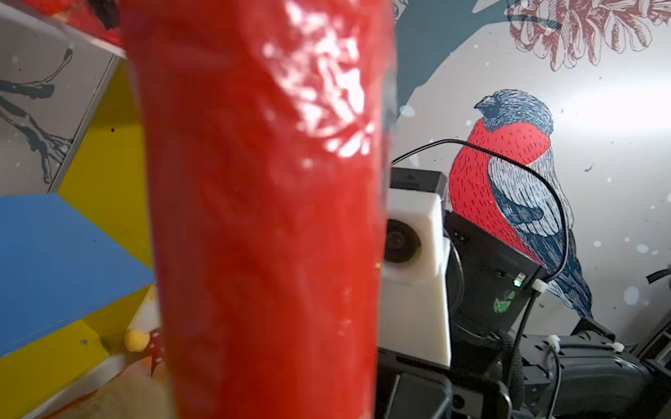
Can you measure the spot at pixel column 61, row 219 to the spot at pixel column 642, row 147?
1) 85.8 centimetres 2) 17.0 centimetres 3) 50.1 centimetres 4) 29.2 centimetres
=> 1
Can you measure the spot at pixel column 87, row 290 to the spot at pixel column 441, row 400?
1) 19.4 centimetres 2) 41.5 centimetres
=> 2
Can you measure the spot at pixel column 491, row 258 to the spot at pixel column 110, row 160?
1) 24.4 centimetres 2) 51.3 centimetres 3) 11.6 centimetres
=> 2
